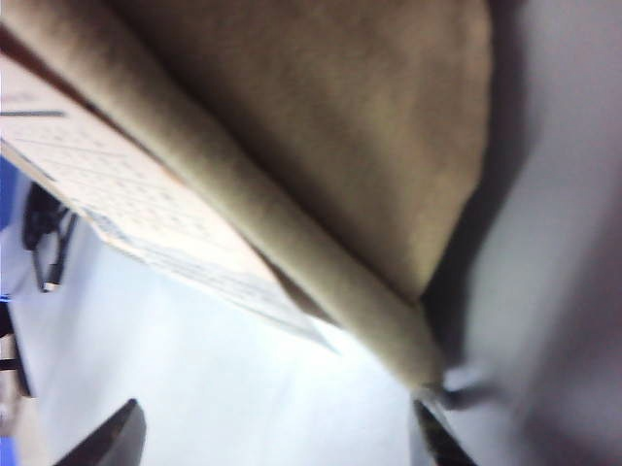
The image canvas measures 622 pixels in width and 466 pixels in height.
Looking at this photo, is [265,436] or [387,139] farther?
[265,436]

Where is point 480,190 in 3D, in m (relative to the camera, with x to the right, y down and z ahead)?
(0.046, -0.012, 0.125)

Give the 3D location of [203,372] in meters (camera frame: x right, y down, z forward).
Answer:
(-0.052, 0.065, 0.205)

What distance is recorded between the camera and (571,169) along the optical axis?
109 mm

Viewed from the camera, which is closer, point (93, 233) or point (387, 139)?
point (387, 139)

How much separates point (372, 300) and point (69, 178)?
3.71 inches

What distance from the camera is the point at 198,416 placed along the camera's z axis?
20.0 cm

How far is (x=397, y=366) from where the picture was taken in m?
0.105

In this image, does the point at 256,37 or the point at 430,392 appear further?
the point at 430,392

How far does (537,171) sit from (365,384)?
80 mm

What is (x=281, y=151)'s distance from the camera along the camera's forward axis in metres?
0.078

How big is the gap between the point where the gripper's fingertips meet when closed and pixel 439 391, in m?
0.048

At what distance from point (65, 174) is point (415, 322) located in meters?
0.104

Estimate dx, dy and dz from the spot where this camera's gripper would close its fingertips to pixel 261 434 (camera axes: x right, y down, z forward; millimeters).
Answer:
(-12, 40, 72)

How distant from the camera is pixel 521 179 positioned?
0.118 meters

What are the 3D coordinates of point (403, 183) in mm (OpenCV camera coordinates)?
(18, -10, 93)

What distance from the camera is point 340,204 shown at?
0.283 ft

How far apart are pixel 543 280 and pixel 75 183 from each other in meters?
0.129

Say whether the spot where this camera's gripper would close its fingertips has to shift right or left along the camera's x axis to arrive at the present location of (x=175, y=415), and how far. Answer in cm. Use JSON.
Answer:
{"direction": "left", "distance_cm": 5.9}

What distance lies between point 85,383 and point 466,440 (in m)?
0.278

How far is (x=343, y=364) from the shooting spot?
14.7 centimetres

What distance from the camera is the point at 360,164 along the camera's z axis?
8.6cm

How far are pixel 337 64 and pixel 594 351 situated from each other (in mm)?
83

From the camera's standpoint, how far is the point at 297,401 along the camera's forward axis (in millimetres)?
158

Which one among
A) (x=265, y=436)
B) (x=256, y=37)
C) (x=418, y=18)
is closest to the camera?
(x=256, y=37)

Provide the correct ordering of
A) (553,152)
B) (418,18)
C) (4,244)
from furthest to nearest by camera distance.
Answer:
(4,244)
(553,152)
(418,18)

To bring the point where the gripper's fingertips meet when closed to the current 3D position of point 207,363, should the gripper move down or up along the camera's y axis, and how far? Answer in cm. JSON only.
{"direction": "down", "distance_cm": 2.4}
